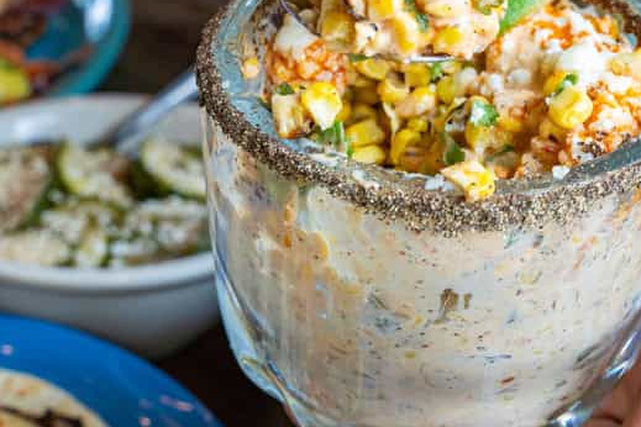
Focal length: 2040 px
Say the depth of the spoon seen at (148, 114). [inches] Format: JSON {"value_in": 27.7}
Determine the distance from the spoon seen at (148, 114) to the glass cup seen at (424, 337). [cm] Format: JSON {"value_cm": 28.7}
